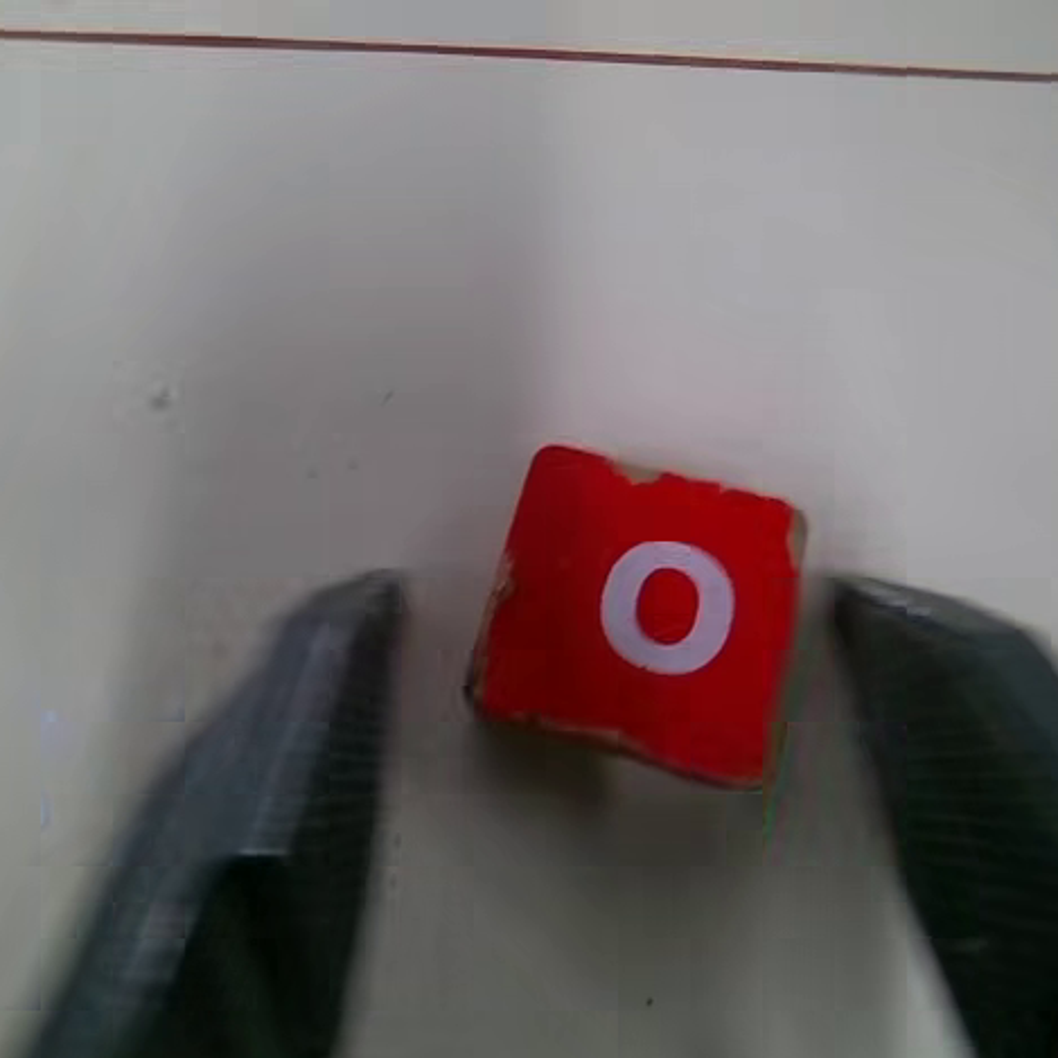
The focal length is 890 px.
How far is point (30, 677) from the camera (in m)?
0.105
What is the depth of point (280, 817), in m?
0.062
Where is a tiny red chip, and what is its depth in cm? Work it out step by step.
Position in the image: (637, 632)
Endpoints: (498, 573), (788, 652)
Apparent size = sqrt((788 - 498)^2 + (652 - 573)^2) = 301 px
True size: about 3.1 cm
Depth = focal length * true size / apparent size = 890 * 3.1 / 301 = 9.2 cm
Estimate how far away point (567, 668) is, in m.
0.092
